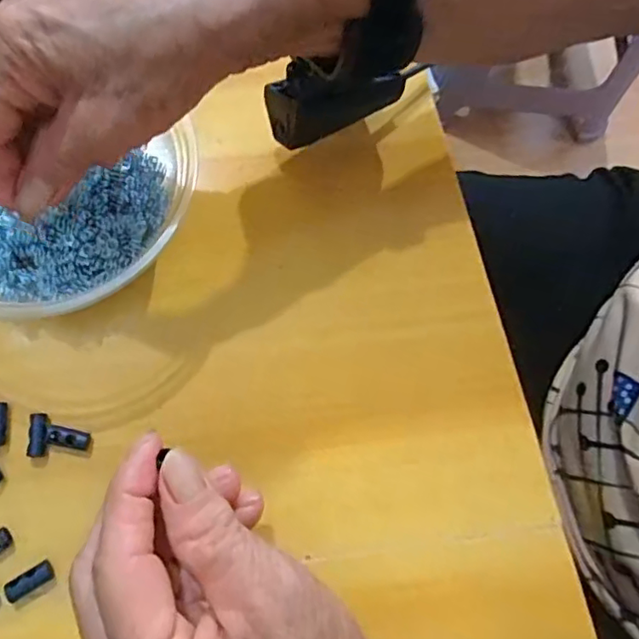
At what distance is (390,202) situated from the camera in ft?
1.028

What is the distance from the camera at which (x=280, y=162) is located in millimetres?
309

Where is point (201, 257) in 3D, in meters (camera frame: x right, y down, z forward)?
(-0.062, -0.033, 0.291)

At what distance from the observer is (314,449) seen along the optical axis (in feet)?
0.900

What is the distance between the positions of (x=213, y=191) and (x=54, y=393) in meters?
0.129

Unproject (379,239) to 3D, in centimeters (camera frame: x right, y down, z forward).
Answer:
(3.0, -4.4, 30.8)

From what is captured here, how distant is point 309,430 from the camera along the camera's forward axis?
0.277 meters

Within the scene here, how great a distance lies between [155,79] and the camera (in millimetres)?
186

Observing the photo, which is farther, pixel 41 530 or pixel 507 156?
pixel 507 156

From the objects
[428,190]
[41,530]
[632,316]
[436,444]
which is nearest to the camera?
[41,530]

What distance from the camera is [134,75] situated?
0.182m

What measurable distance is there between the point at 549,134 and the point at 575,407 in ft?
2.241

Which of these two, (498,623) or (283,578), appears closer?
(283,578)

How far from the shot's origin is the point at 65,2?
0.178 m

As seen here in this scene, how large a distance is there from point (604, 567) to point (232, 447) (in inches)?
8.45

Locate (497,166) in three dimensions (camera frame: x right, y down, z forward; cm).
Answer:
(27.6, -25.0, 93.8)

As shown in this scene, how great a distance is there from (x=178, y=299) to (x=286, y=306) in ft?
0.177

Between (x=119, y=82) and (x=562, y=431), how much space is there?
316mm

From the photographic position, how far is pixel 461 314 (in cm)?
30.2

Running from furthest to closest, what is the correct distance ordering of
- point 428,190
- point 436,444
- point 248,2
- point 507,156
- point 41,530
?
1. point 507,156
2. point 428,190
3. point 436,444
4. point 41,530
5. point 248,2

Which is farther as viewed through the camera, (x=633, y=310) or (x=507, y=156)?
(x=507, y=156)

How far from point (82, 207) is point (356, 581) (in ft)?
0.677

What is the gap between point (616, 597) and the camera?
352mm
